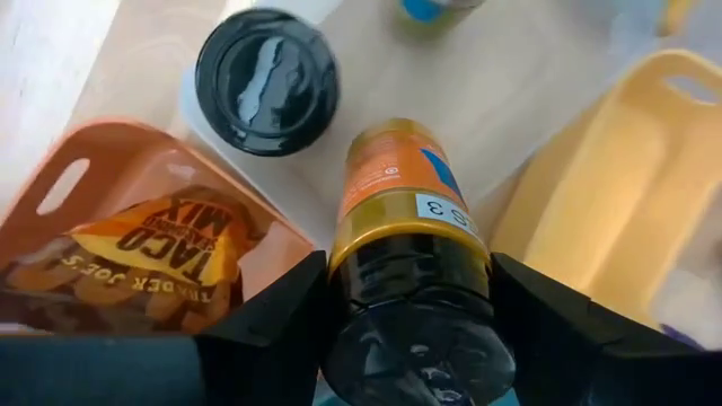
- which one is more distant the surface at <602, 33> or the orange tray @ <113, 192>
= surface at <602, 33>
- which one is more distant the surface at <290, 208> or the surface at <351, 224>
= surface at <290, 208>
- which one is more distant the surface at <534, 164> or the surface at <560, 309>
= surface at <534, 164>
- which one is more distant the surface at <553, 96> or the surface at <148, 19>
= surface at <553, 96>
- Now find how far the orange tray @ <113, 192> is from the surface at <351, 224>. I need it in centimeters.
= 16.0
